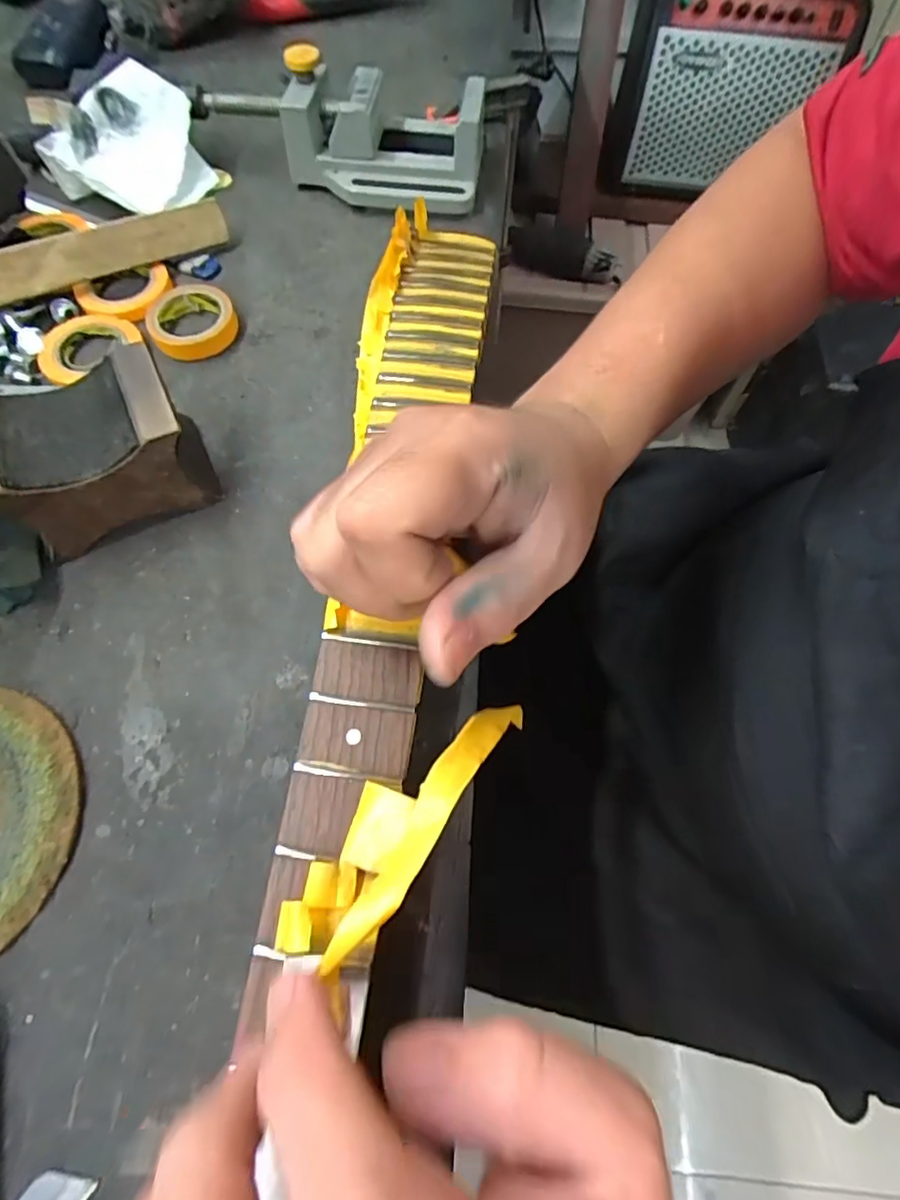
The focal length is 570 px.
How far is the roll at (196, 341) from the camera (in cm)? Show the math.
Endpoints: (144, 322), (239, 322)
True span: about 5.9 cm
Span in the image = 239 - 144 = 95 px
Distance = focal length * true span / span in the image = 570 * 5.9 / 95 = 35.4 cm
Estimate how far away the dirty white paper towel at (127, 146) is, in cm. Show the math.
Endpoints: (93, 84), (192, 204)
True span: about 10.7 cm
Span in the image = sqrt((192 - 93)^2 + (204 - 84)^2) = 156 px
Distance = focal length * true span / span in the image = 570 * 10.7 / 156 = 39.1 cm
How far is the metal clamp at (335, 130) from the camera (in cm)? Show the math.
Endpoints: (186, 95), (483, 152)
True span: about 21.6 cm
Span in the image = sqrt((483 - 186)^2 + (152 - 95)^2) = 302 px
Distance = focal length * true span / span in the image = 570 * 21.6 / 302 = 40.8 cm
